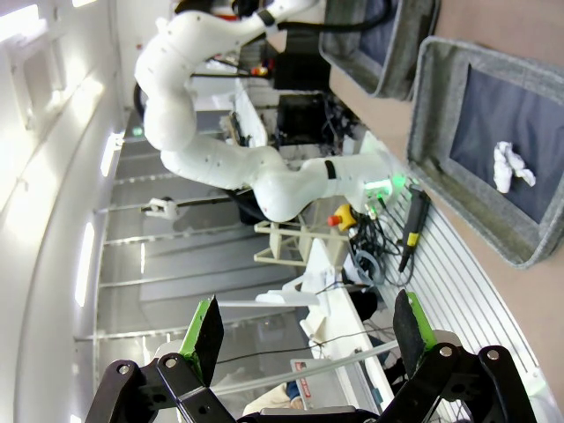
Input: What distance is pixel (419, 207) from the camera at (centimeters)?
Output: I'd estimate 76 cm.
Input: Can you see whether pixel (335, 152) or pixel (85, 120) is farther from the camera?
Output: Pixel (85, 120) is the more distant one.
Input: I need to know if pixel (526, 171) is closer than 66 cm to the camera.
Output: Yes.
